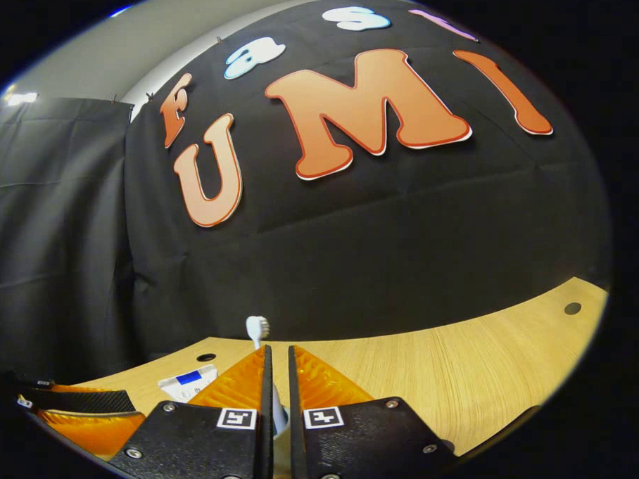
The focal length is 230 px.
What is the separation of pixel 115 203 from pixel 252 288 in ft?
2.366

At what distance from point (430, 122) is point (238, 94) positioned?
0.501 metres

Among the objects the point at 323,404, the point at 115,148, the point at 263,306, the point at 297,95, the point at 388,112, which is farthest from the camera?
the point at 115,148

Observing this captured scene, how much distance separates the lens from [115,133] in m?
0.637

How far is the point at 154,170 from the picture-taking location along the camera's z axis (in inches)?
26.16

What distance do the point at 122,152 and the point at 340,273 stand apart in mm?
1109

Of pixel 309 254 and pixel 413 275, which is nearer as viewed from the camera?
pixel 413 275

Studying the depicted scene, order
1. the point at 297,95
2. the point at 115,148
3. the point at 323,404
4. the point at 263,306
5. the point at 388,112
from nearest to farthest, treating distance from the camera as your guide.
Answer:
the point at 323,404
the point at 388,112
the point at 297,95
the point at 263,306
the point at 115,148

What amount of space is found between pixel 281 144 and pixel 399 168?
10.04 inches

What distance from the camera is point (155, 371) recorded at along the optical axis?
36.9 cm

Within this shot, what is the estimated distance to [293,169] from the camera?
0.449 m

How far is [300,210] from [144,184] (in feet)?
2.299

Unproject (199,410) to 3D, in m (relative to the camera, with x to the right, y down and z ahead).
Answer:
(-0.041, 0.074, 0.052)

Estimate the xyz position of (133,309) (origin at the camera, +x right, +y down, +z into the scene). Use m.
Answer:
(-0.674, 0.293, 0.580)

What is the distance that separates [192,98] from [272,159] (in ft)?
1.687

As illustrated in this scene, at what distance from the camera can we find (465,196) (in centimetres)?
33.0

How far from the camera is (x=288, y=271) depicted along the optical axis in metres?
0.487

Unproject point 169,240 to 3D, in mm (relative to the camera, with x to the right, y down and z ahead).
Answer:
(-513, -4, 651)

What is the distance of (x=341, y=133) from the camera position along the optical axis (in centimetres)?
39.5

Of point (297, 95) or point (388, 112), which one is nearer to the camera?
point (388, 112)

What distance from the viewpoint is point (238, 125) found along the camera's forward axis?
1.604 feet

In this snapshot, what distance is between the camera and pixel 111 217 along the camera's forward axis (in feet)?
1.939

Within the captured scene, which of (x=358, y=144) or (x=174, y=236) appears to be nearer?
(x=358, y=144)
